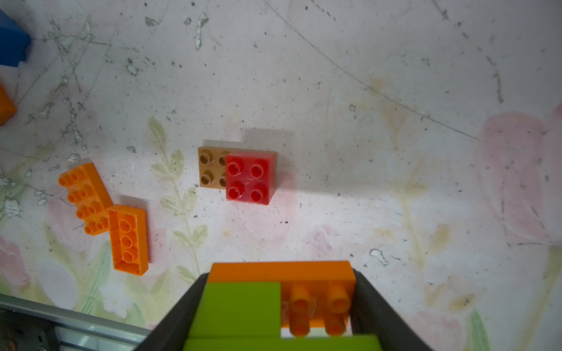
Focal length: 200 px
1. If the gripper's fingertips are the origin and the axes are the camera's (x right, y down, z forward), what are the red square's coordinates in centimeters?
(-1.9, -5.4, 3.8)
